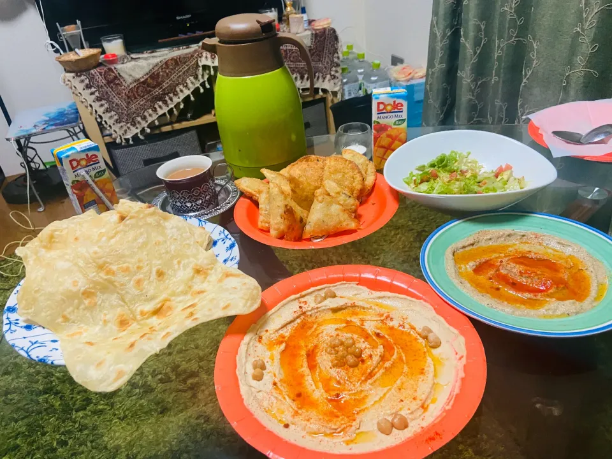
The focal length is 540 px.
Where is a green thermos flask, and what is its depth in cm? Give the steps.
Location: (257, 95)
Opposite edges: (247, 13), (261, 176)
Size in pixels = √((261 − 247)² + (176 − 13)²) = 164 px
Real size ≈ 23.3 cm
Depth = focal length × real size ÷ size in pixels = 540 × 23.3 ÷ 164 = 76.7 cm
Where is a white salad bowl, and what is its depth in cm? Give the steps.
Location: (480, 152)
Opposite edges: (385, 165), (556, 170)
Size in pixels = √((556 − 385)² + (170 − 165)²) = 171 px
Real size ≈ 24.9 cm
Depth = focal length × real size ÷ size in pixels = 540 × 24.9 ÷ 171 = 78.6 cm
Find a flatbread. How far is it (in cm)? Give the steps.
Location: (126, 288)
Opposite edges: (17, 299), (252, 278)
Size in pixels = √((252 − 17)² + (299 − 278)²) = 236 px
Real size ≈ 25.7 cm
Depth = focal length × real size ÷ size in pixels = 540 × 25.7 ÷ 236 = 58.8 cm
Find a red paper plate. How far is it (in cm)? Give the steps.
Location: (365, 217)
Opposite edges: (241, 229), (396, 209)
Size in pixels = √((396 − 241)² + (229 − 209)²) = 156 px
Real size ≈ 21.3 cm
Depth = focal length × real size ÷ size in pixels = 540 × 21.3 ÷ 156 = 73.7 cm
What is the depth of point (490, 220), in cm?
69.2
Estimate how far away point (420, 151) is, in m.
0.826
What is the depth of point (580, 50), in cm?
96.2
